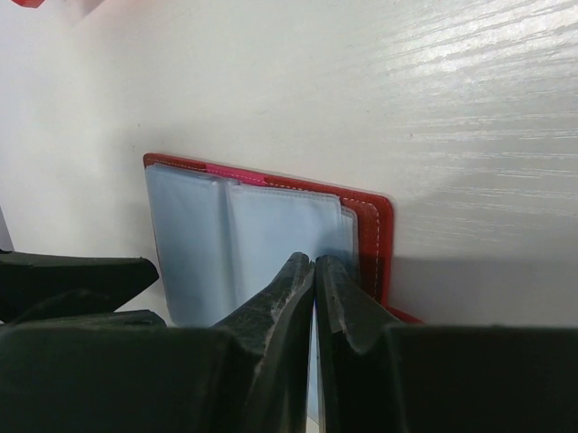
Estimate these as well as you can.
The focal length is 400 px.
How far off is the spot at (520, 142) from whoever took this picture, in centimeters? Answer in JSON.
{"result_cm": 9.9}
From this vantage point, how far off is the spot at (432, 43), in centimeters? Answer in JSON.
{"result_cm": 10.9}
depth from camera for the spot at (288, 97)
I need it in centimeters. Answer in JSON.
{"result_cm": 15.2}
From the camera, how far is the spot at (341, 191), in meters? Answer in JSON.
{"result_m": 0.144}
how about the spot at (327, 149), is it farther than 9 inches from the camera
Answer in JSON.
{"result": false}
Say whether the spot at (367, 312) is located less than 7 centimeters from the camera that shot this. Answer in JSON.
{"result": false}
